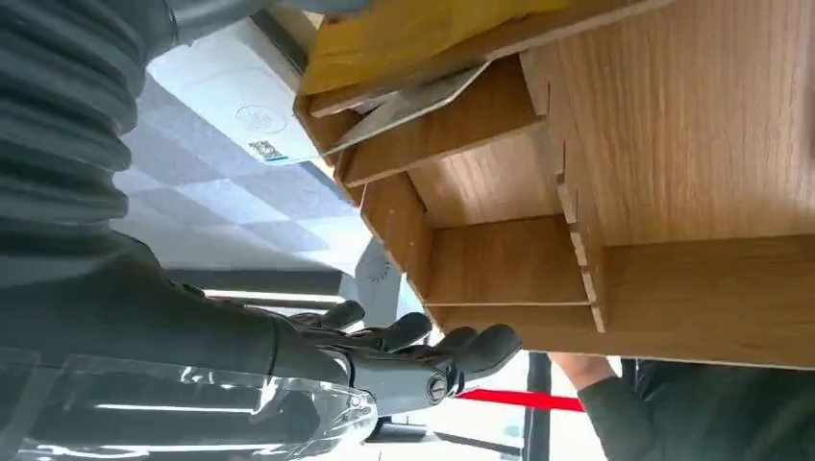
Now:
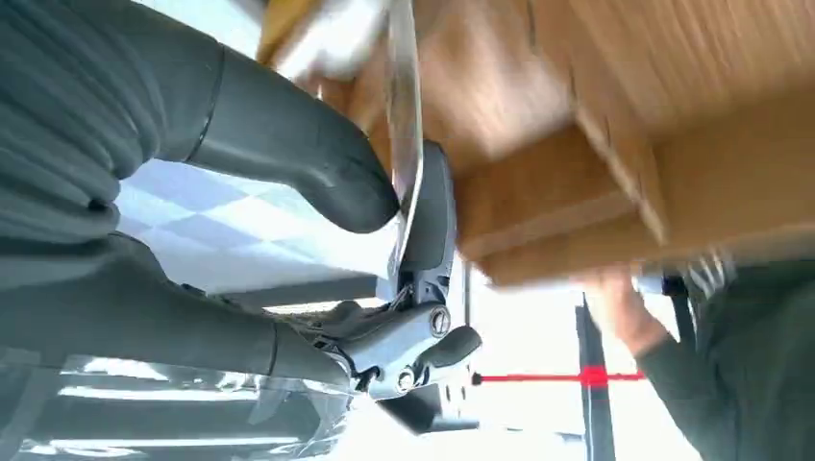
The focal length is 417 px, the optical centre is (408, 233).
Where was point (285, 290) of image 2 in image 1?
[251, 276]
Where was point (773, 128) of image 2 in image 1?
[698, 260]
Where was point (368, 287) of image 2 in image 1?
[333, 283]
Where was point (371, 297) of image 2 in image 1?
[337, 294]
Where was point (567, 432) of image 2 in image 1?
[506, 445]
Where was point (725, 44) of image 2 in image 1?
[670, 190]
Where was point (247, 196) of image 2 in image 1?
[224, 178]
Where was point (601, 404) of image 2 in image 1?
[541, 424]
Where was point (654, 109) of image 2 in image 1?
[612, 224]
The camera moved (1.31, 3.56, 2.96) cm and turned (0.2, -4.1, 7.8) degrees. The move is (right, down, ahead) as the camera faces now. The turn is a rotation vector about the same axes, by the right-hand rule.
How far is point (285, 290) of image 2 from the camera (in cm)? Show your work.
In image 1: (251, 276)
Lens distortion: small
With the camera's turn undone = (251, 276) rotated by (-0.2, 4.1, -7.8) degrees = (291, 295)
Shift in x = 291 - 285 = 6 px, too small to triangulate
Depth by eye: about 327.9 cm
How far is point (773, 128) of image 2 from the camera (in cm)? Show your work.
In image 1: (698, 260)
Lens distortion: small
With the camera's turn undone = (698, 260) rotated by (-0.2, 4.1, -7.8) degrees = (746, 219)
Shift in y = 219 - 128 = 91 px
Pixels from centre = 219 - 233 = -14 px
Depth = (focal length * move down - pixels from centre * move ahead) / shift = (417 * 3.56 - (-14) * 2.96) / 91 = (1484.52 - (-41.44)) / 91 = 1525.96 / 91 = 16.8 cm
